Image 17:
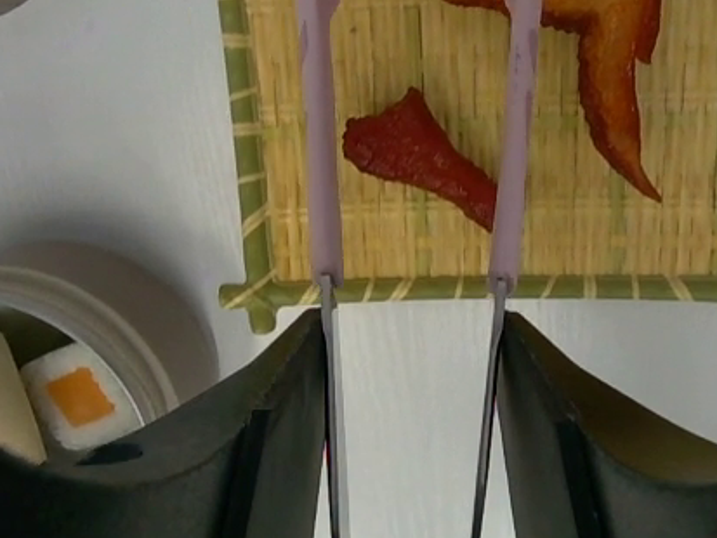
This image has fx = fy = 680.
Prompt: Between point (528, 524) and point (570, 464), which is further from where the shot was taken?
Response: point (528, 524)

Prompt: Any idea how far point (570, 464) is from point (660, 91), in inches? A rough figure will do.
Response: 7

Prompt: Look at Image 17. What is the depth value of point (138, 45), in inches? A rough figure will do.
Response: 10

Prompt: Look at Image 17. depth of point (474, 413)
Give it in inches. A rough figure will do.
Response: 11

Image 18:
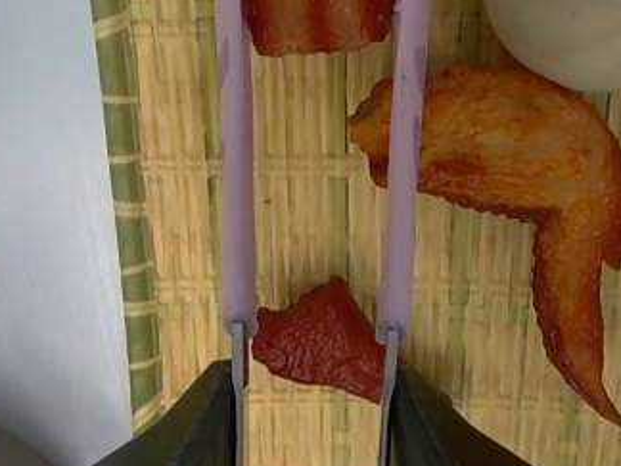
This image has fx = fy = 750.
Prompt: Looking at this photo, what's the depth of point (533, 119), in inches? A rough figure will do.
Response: 7

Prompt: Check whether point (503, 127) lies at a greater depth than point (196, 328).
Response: nope

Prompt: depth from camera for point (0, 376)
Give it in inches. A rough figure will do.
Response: 10

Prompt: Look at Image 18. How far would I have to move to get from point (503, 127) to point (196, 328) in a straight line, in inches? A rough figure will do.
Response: 4

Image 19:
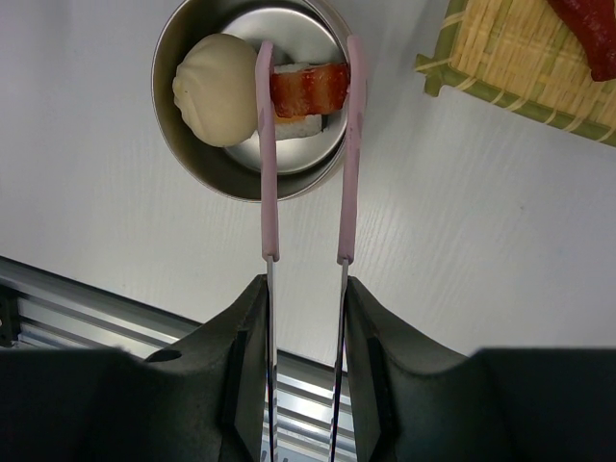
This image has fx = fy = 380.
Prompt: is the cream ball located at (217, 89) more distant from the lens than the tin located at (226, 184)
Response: nope

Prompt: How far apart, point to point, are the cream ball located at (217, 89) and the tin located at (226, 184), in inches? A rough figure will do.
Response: 2

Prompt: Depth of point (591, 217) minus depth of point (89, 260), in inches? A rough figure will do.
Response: -4

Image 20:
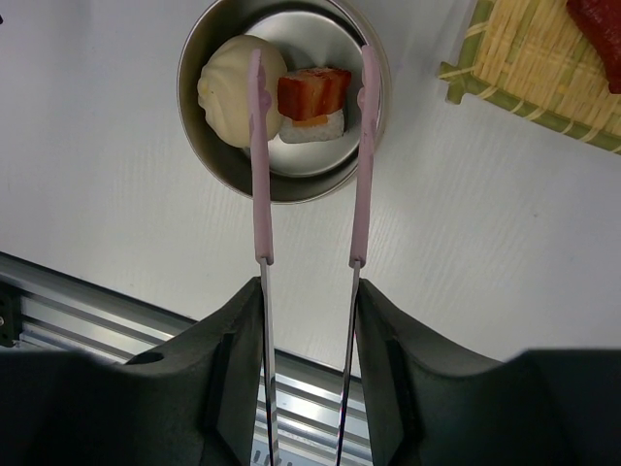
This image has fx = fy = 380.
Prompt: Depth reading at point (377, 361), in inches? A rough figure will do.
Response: 4

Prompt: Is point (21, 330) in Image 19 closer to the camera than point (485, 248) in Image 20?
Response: nope

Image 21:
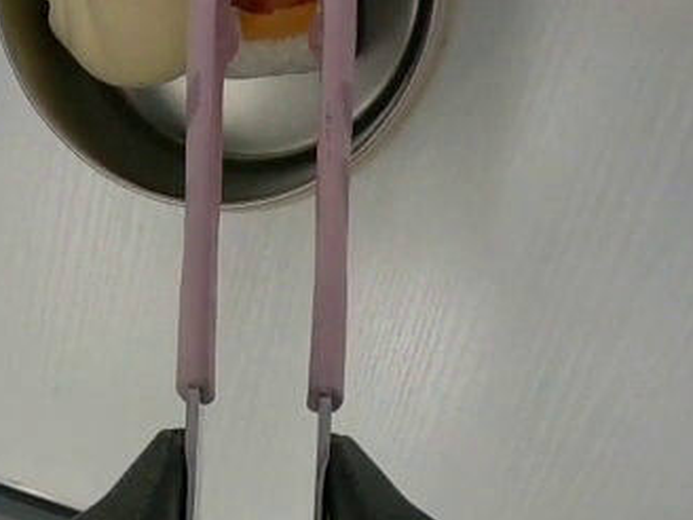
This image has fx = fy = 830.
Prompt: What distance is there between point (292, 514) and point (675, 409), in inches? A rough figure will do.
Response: 5

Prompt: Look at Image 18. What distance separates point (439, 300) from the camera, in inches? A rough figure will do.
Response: 9

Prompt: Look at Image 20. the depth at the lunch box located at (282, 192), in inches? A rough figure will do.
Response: 9

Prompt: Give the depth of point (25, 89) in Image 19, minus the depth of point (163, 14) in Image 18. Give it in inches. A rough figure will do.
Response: 3

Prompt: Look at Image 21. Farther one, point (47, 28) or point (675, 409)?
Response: point (675, 409)

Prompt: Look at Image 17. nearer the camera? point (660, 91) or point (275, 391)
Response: point (275, 391)

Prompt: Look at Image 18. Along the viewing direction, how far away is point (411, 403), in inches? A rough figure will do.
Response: 5

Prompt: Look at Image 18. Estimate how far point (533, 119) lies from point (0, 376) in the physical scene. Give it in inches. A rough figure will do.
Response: 7

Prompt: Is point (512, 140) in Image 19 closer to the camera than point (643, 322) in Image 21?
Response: yep

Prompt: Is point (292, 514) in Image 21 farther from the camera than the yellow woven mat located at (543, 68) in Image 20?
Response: yep

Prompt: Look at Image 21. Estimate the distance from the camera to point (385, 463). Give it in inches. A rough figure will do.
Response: 11

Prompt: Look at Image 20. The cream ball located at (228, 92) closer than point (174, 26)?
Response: yep

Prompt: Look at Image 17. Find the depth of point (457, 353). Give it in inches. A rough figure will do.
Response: 11

